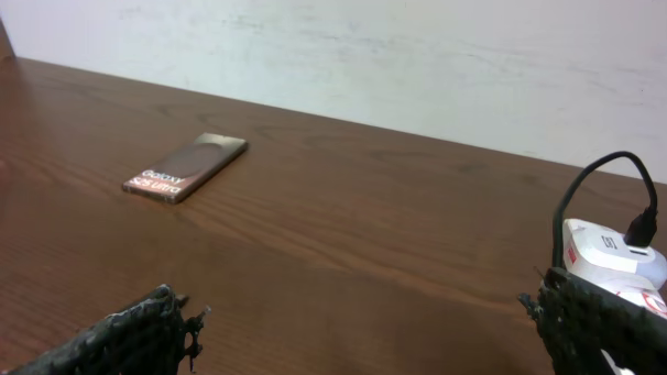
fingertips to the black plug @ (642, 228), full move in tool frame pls Go 241 millimetres to the right, 86 millimetres down and 179 millimetres forward.
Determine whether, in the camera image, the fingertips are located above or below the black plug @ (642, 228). In the camera image, the fingertips are below the black plug @ (642, 228).
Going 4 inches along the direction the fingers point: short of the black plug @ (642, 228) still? yes
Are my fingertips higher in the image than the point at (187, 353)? Yes.
